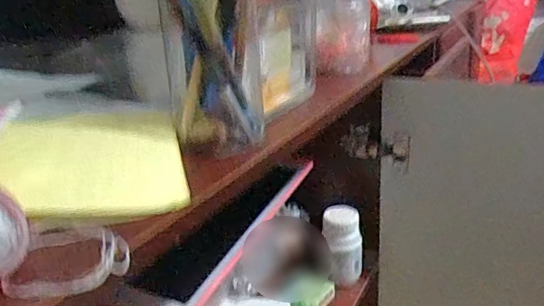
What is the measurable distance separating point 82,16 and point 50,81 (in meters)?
0.076

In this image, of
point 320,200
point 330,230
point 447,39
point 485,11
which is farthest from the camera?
point 485,11

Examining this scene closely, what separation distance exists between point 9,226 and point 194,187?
137 mm

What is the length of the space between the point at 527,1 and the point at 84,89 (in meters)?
2.003

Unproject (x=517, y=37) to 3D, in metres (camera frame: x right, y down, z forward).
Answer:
(1.006, -0.475, 1.922)

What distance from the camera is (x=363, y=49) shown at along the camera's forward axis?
57.9cm

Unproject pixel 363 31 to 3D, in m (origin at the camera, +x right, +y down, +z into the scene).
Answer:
(0.110, -0.147, 0.568)

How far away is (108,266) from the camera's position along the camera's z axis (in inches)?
8.01

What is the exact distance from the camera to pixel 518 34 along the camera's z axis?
192.7cm

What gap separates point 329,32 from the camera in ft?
1.841

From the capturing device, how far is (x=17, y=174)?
11.88 inches

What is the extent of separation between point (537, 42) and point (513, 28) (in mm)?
163

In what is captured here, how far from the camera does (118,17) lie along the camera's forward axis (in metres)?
0.428

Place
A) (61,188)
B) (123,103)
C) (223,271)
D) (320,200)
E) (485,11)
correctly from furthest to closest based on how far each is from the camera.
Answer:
(485,11) > (320,200) > (223,271) > (123,103) > (61,188)

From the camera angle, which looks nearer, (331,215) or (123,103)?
(123,103)

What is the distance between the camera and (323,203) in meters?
0.716

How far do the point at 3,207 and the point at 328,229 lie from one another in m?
0.479

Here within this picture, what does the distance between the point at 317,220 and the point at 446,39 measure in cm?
47.1

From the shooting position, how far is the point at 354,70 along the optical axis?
587 mm

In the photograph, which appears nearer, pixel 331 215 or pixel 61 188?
pixel 61 188

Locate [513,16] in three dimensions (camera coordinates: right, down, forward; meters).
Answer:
(0.980, -0.558, 1.904)

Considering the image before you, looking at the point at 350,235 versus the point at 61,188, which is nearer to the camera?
the point at 61,188

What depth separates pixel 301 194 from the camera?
70.8cm
